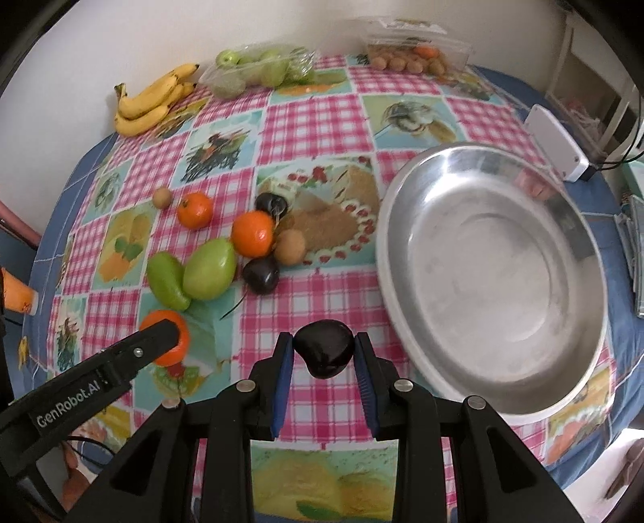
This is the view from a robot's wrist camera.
Which side is the small tan fruit located at x=162, y=197 on compared to the dark plum in the image, right or left?
left
Does the dark plum span less than 5cm in width? True or false?
true
in the photo, does the small tan fruit located at x=162, y=197 have to go down or up to get to the dark plum?
down
depth check: moving the dark plum to the small tan fruit located at x=162, y=197, does it go closer to the camera or farther from it?
farther
